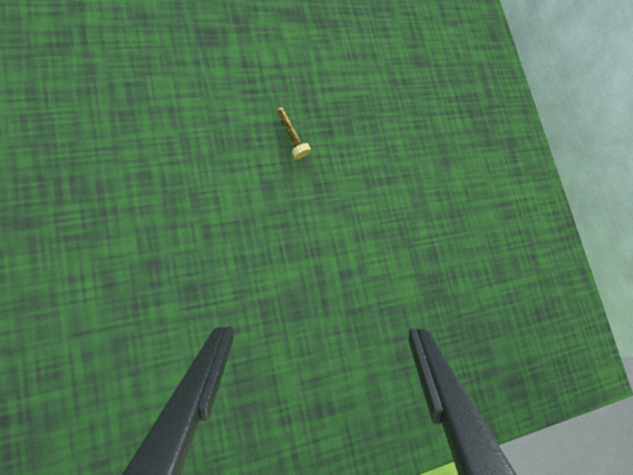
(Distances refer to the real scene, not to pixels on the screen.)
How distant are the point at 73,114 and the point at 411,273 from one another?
1.136 ft

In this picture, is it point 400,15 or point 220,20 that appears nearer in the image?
point 220,20

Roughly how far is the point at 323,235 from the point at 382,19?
0.271m

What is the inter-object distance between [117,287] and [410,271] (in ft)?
0.886

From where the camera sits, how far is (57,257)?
34.2cm

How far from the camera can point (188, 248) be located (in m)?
0.369

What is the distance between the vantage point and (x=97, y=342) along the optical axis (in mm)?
335

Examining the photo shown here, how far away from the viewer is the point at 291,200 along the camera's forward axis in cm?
40.4

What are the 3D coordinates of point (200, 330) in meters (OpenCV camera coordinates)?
(-0.099, 0.079, 0.357)

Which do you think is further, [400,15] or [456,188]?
[400,15]

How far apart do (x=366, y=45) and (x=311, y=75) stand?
0.081 meters

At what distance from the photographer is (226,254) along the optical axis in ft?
1.235

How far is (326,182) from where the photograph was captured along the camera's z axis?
1.372 ft

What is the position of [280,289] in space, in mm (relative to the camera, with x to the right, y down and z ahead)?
(-33, 47, 382)

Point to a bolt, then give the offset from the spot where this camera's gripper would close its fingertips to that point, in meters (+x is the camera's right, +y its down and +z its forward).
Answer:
(293, 136), offset (-0.024, -0.129, 0.273)

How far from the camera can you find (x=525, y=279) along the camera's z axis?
1.482 ft

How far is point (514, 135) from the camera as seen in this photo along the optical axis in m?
0.494

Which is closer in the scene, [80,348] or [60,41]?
[80,348]
